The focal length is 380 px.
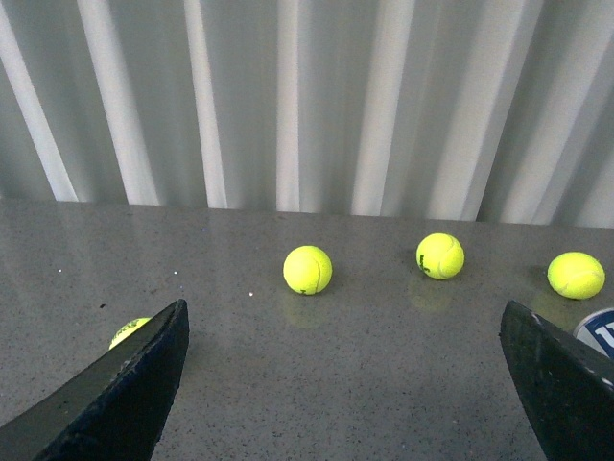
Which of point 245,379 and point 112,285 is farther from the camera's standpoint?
point 112,285

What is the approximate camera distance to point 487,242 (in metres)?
0.691

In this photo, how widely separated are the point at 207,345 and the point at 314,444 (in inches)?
6.64

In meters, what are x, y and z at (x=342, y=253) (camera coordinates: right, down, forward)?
(0.058, 0.028, 0.633)

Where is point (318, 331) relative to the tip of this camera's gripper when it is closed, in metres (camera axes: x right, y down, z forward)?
(0.006, 0.098, 0.375)

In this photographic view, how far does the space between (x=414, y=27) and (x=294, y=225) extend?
14.64 inches

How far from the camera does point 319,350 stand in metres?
0.453

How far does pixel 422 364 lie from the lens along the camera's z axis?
44.1 cm

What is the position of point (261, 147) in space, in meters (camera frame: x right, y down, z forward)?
(-0.082, -0.161, 0.697)

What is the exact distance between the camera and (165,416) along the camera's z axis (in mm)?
88

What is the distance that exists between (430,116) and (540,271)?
31.6 centimetres

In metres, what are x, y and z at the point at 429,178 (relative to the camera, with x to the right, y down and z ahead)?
(0.234, -0.110, 0.730)

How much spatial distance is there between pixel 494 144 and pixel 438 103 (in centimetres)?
12.3

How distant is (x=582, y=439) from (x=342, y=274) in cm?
50.9

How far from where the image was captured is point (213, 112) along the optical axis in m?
0.635

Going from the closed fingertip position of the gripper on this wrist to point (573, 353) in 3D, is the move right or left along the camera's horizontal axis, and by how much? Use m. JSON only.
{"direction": "right", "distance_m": 0.045}

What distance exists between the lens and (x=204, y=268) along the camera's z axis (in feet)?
1.891

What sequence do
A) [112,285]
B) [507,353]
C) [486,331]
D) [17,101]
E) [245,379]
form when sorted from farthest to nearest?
[17,101]
[112,285]
[486,331]
[245,379]
[507,353]

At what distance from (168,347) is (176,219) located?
0.651 metres

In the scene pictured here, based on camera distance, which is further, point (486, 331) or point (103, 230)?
point (103, 230)

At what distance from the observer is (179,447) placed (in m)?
0.346

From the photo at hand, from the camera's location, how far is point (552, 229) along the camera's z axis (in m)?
0.746

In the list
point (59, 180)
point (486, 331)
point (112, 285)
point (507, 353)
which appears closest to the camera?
point (507, 353)

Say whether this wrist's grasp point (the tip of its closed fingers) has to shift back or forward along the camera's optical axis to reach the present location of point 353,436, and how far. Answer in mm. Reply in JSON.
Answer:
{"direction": "forward", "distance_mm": 262}

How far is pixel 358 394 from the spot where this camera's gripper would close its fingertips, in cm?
33.7

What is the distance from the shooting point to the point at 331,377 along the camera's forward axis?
0.419 metres

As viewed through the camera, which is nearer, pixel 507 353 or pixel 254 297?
pixel 507 353
